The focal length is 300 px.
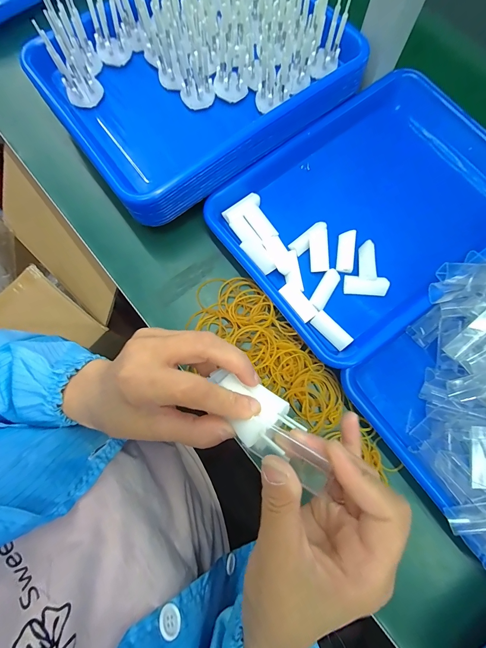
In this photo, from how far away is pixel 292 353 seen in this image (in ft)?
1.002

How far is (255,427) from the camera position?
0.613 ft

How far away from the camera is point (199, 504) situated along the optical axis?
39.4cm

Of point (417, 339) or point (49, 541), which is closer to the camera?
point (49, 541)

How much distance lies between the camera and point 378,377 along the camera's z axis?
1.051ft

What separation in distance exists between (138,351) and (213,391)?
5.3 cm

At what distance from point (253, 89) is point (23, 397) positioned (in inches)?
15.67

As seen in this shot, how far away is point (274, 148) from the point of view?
1.146 ft

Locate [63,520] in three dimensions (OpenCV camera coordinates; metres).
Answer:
(-0.127, 0.139, 0.210)

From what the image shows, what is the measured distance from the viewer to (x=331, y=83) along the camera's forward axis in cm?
32.7

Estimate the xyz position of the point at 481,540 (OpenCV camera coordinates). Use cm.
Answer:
(20.4, 18.5, 25.3)

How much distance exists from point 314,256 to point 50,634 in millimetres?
359

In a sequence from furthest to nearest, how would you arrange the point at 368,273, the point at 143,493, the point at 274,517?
the point at 368,273, the point at 143,493, the point at 274,517

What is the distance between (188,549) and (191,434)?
0.218 m

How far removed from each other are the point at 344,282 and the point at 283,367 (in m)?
0.120

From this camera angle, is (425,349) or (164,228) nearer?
(425,349)

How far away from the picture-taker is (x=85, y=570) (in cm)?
20.1

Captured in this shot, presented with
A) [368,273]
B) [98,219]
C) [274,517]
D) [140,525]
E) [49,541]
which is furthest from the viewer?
[98,219]

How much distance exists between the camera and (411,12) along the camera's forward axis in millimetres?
316

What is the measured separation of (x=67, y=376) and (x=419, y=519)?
1.199ft

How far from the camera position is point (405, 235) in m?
0.420

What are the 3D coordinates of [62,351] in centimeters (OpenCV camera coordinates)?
(-16.7, 2.6, 27.4)
